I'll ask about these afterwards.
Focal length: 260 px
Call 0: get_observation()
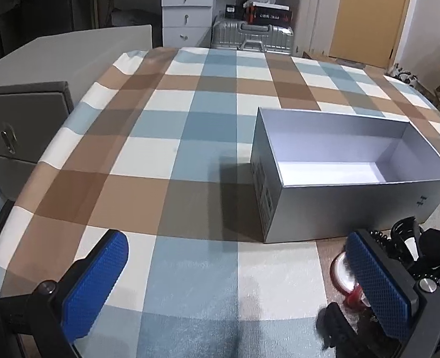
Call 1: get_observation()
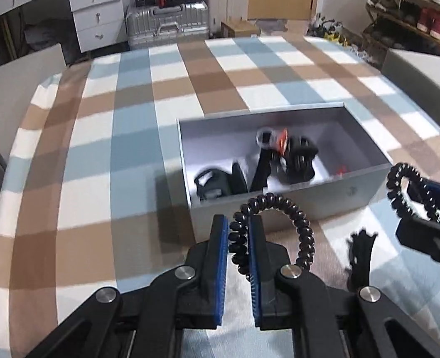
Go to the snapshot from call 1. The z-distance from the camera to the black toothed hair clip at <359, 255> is 198 millimetres.
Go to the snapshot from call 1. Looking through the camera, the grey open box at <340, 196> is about 206 millimetres away.
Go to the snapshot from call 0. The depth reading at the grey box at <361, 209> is 170 millimetres.
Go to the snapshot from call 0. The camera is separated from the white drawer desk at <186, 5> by 1353 millimetres.
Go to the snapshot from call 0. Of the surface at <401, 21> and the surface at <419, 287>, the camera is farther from the surface at <401, 21>.
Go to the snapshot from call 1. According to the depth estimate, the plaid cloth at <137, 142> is 302 millimetres from the camera.
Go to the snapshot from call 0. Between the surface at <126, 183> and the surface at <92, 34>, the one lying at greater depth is the surface at <92, 34>.
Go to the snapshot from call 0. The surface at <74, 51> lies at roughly 400 millimetres from the camera.
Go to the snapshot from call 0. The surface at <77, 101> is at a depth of 330 millimetres.
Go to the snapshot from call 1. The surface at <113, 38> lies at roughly 1379 millimetres from the camera.
